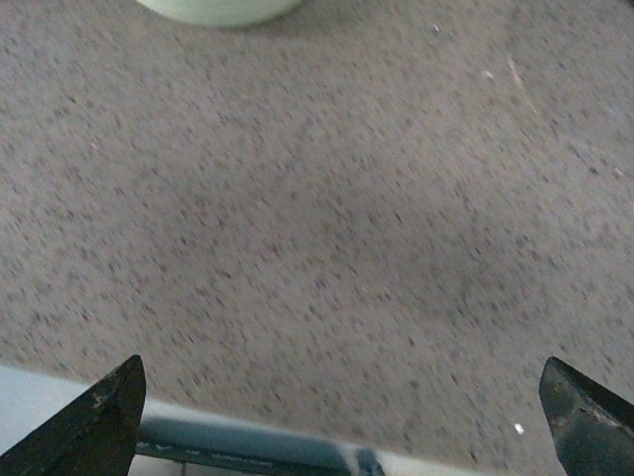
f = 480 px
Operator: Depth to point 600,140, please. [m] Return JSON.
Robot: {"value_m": 0.232}
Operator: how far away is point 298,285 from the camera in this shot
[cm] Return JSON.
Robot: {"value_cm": 21.8}
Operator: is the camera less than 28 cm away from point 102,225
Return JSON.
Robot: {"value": true}
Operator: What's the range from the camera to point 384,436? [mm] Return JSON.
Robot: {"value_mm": 205}
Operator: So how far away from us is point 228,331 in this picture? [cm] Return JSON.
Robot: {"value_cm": 21.4}
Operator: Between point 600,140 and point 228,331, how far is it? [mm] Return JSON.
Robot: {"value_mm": 194}
